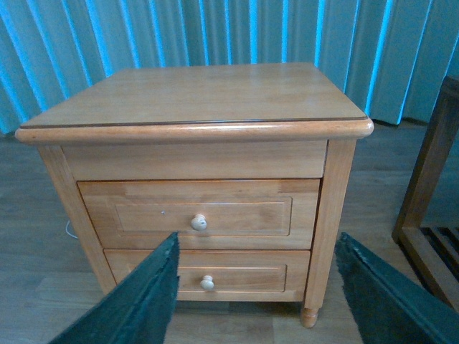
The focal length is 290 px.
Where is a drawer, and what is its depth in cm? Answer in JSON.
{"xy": [246, 214], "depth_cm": 45.5}
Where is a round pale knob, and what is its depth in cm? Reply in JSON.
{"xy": [198, 222], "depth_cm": 44.3}
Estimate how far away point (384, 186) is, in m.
1.082
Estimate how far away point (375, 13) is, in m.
1.257
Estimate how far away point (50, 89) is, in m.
1.479
